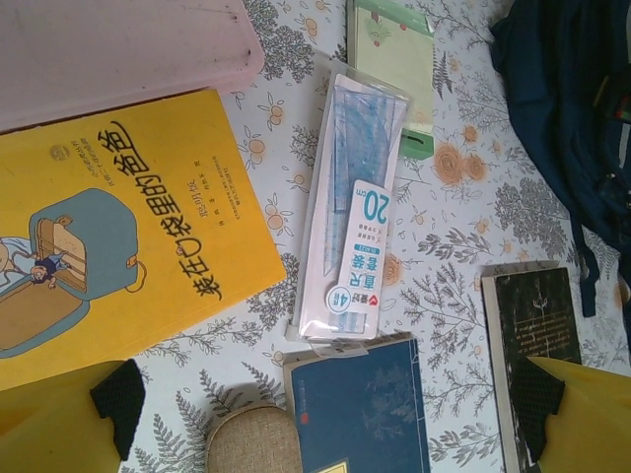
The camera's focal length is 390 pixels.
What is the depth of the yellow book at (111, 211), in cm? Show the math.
Real size ≈ 14.4 cm
Endpoints: (87, 117), (146, 347)
Size in pixels = √((146 − 87)² + (347 − 117)²) = 237 px
Distance from the camera = focal length × real size ÷ size in pixels = 390 × 14.4 ÷ 237 = 23.7 cm
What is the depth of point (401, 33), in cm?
36.9
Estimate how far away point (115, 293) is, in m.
0.23
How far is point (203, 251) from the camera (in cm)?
25.7
